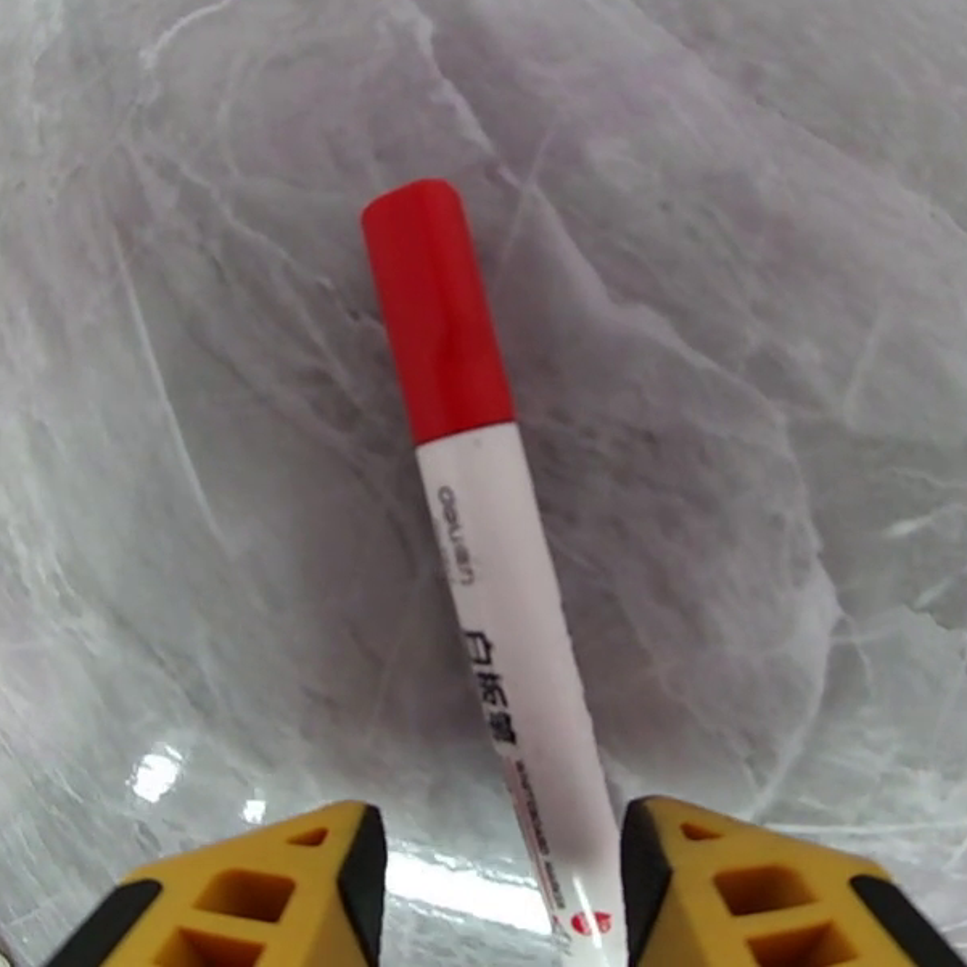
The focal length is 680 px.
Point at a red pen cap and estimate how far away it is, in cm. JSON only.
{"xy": [436, 311], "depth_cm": 9.3}
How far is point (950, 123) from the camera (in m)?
0.106
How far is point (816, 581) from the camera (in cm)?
11.0
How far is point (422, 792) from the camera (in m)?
0.111
